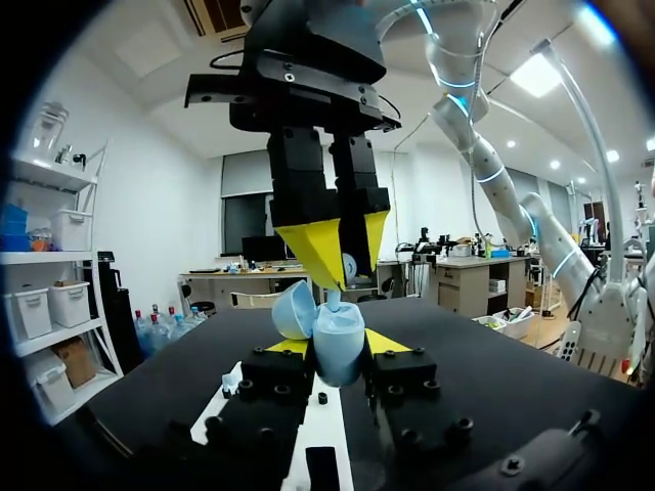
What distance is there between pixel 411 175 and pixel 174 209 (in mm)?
3320

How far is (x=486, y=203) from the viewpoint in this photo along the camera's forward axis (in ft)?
9.550

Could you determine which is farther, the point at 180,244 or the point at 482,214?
the point at 482,214

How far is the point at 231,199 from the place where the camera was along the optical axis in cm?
299.1

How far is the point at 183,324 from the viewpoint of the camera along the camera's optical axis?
1280 mm

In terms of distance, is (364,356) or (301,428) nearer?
(364,356)

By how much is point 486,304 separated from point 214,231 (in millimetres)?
3553

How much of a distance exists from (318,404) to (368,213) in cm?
21.8

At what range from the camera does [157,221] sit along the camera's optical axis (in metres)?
1.714

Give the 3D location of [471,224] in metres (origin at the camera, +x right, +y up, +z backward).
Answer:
(2.065, 0.390, -2.858)

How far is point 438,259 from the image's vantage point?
2.008 meters

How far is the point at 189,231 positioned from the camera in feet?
7.783

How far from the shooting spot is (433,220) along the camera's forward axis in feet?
9.316

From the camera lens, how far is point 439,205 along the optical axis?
9.340 ft

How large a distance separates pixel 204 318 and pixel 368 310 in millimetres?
1561

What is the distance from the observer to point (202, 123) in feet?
5.875

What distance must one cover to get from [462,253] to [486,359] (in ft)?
8.463

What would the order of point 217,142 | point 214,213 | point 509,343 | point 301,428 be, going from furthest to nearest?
1. point 214,213
2. point 217,142
3. point 509,343
4. point 301,428

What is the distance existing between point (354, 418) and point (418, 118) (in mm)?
2802

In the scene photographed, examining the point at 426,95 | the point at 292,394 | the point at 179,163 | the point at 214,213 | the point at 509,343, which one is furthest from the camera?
the point at 214,213

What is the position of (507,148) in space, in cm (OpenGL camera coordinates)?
(279.5, 166.6, -243.4)

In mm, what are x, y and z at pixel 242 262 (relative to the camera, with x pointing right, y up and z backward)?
(-1085, -143, -2282)

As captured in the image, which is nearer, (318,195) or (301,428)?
(318,195)
